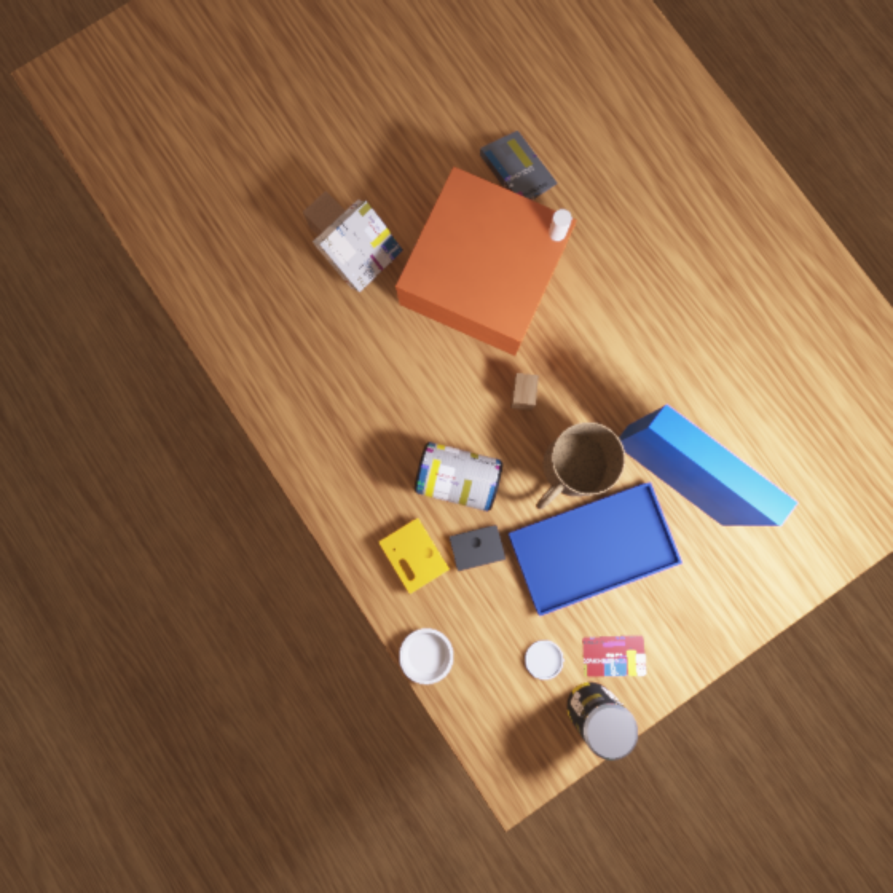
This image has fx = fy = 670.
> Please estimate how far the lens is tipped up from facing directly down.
Approx. 7 degrees.
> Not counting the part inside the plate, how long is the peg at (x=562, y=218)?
Approx. 4.4 cm.
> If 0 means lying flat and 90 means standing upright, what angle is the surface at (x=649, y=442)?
Approx. 90 degrees.
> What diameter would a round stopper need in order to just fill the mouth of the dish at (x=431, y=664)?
Approx. 6.5 cm.
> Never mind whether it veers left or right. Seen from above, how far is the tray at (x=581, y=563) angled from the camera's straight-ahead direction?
Approx. 70 degrees.
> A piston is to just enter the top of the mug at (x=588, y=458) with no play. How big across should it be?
Approx. 9.2 cm.
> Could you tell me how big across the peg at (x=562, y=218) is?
Approx. 2.3 cm.
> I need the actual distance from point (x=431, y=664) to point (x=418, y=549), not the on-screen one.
Approx. 16.0 cm.
